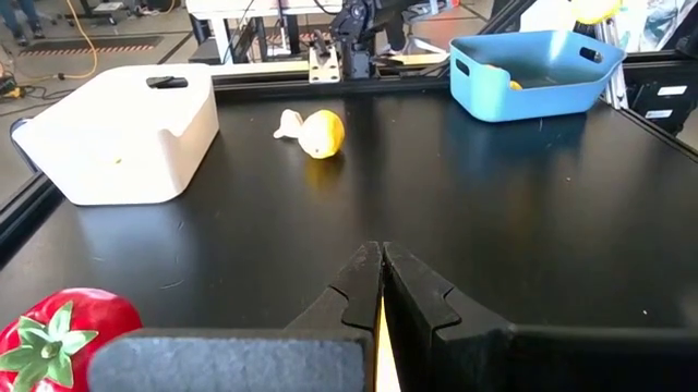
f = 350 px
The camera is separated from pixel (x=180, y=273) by 29.5 cm.
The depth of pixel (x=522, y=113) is 46.5 cm.
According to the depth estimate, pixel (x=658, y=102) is 60.7 cm from the camera.
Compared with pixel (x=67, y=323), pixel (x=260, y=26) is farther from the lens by 232.6 cm.
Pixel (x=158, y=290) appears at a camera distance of 28.2 cm.
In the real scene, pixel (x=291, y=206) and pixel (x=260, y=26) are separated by 255.9 cm, point to point.
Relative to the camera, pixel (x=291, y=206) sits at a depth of 35.8 cm.
